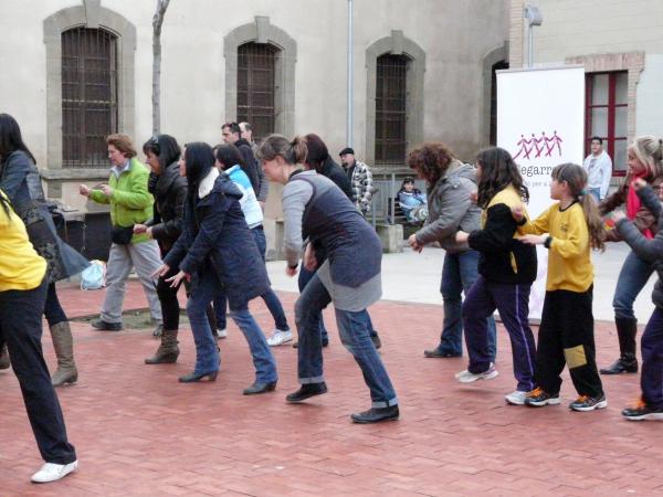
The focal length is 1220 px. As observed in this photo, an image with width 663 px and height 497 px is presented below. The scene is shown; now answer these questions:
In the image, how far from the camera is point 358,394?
7965 millimetres

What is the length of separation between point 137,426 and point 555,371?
257 centimetres

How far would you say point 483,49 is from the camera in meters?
25.7

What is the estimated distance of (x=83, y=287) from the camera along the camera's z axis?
1389 cm

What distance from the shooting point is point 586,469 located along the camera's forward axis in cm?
609

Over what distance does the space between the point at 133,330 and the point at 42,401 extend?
511cm

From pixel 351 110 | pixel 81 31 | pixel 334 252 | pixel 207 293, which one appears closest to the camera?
pixel 334 252

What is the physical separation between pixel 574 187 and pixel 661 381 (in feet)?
4.09

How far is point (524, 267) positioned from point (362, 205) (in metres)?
6.70

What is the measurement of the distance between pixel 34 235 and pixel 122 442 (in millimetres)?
1664

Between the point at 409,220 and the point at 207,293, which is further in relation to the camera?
the point at 409,220

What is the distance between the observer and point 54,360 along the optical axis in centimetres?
934

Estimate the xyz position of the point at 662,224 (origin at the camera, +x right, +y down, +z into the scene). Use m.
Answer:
(1.83, -0.13, 6.74)

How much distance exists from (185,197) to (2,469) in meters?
3.26

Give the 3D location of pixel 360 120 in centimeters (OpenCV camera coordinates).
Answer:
(56, -244, 2327)

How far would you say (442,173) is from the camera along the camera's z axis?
8742mm

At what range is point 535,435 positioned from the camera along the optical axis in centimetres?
684

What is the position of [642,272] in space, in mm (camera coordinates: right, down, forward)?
(2200, 168, 8609)

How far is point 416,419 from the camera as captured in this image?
7266 millimetres

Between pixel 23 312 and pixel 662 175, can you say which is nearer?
pixel 23 312

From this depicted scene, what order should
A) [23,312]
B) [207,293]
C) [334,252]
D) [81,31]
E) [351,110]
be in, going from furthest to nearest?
1. [351,110]
2. [81,31]
3. [207,293]
4. [334,252]
5. [23,312]

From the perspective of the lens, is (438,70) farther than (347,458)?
Yes

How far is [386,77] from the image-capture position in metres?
24.0
